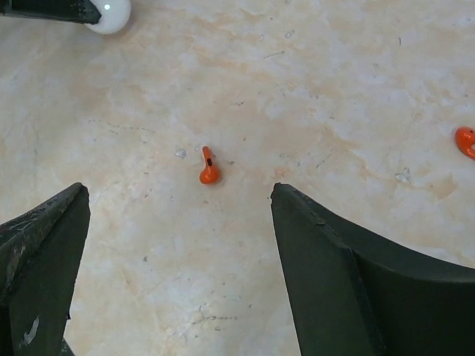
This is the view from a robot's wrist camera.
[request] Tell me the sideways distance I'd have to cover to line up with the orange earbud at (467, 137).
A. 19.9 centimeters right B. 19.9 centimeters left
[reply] A. 19.9 centimeters right
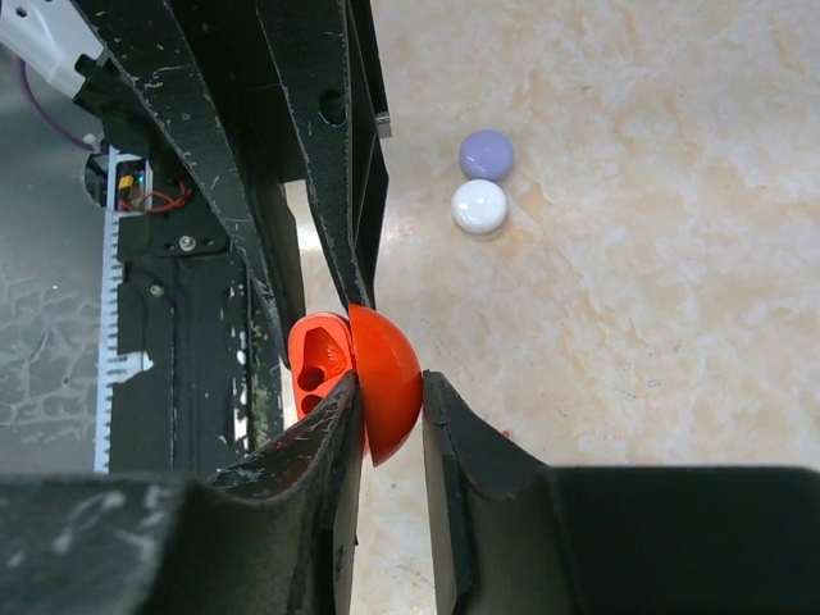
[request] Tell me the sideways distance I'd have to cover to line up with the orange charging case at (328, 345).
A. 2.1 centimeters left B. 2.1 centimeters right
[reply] A. 2.1 centimeters left
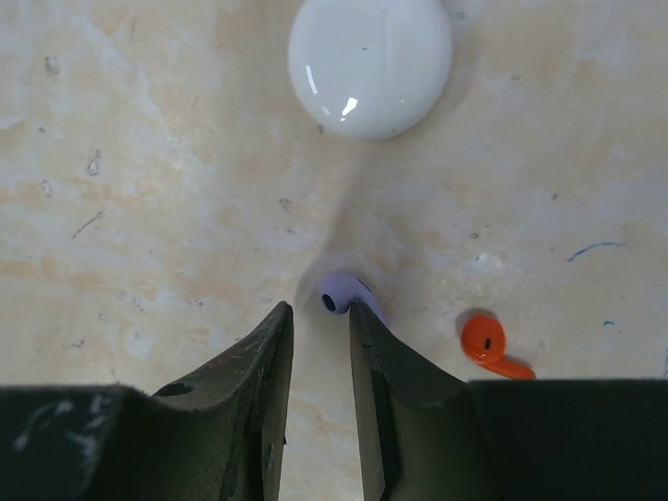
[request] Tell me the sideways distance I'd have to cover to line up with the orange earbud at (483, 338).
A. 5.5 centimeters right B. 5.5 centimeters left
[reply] A. 5.5 centimeters right
